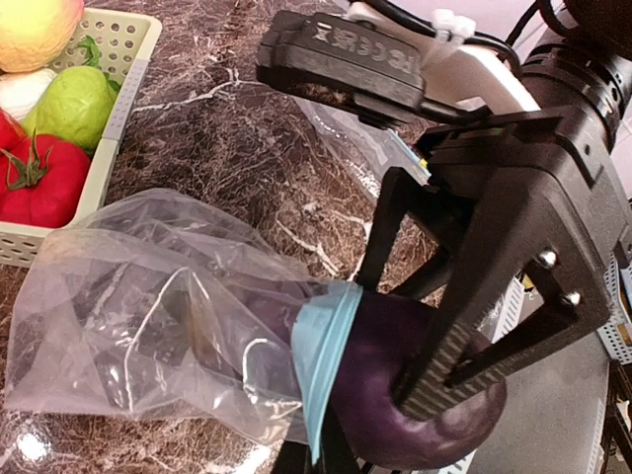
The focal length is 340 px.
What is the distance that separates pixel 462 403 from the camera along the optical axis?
0.323 feet

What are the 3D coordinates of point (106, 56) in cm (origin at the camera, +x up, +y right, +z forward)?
(16.3, -18.1, 23.7)

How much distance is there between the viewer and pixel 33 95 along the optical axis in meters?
0.182

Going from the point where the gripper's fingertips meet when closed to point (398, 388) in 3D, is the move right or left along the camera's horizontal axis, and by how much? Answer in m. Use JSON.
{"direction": "right", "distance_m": 0.026}

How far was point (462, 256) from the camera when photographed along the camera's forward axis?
0.288 ft

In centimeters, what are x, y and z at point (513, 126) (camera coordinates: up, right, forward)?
(3.5, 6.4, 8.9)

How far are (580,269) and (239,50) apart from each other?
0.421 m

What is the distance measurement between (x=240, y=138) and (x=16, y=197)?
21.2 cm

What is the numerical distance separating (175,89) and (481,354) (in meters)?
0.342

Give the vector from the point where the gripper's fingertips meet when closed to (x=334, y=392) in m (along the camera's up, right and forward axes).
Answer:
(0.004, 0.006, 0.010)

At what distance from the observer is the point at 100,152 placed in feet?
0.516

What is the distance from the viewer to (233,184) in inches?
11.34

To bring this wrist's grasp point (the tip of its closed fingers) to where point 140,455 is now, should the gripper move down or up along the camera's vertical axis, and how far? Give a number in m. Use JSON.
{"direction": "down", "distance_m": 0.086}

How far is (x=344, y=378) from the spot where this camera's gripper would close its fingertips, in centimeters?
1.6

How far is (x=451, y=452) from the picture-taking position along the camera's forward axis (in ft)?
0.321

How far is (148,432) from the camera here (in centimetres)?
17.8

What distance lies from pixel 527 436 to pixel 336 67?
0.452 meters

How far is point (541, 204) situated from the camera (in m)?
0.067

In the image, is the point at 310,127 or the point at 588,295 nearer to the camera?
the point at 588,295

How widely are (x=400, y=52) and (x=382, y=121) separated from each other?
0.97 inches

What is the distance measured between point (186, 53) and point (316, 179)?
0.215m

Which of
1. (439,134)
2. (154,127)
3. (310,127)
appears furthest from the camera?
(310,127)

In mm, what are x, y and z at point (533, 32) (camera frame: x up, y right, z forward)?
(387, 424, 454)

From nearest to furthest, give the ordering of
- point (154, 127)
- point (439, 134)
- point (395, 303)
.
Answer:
point (395, 303) → point (439, 134) → point (154, 127)

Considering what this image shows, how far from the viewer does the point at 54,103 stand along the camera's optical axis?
6.87 inches

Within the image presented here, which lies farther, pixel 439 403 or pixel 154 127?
pixel 154 127

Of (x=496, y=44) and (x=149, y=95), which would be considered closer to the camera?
(x=496, y=44)
